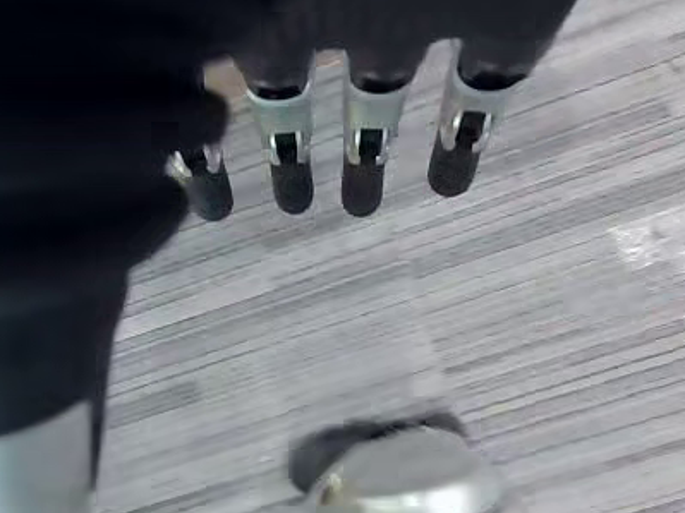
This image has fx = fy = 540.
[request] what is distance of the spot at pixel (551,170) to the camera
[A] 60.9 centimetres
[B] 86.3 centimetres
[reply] A
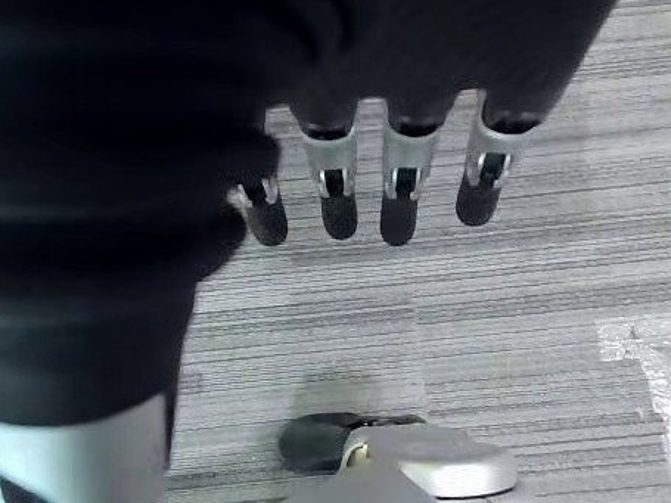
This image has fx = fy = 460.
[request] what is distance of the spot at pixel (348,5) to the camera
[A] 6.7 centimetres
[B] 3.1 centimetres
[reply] A
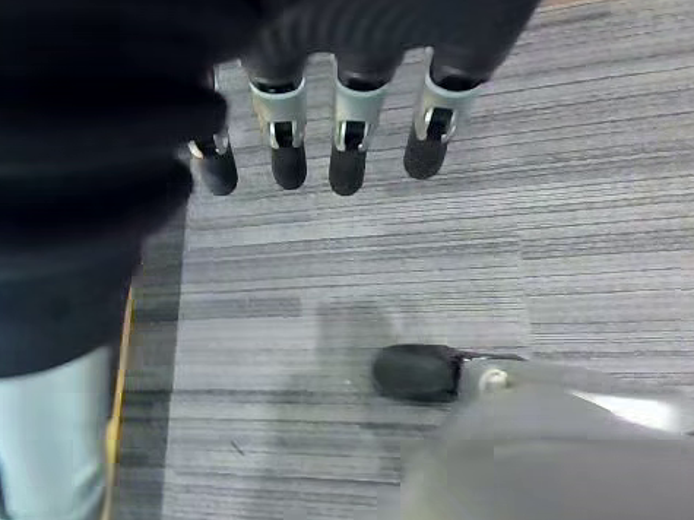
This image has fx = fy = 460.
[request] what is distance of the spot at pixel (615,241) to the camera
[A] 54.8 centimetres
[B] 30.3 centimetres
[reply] A
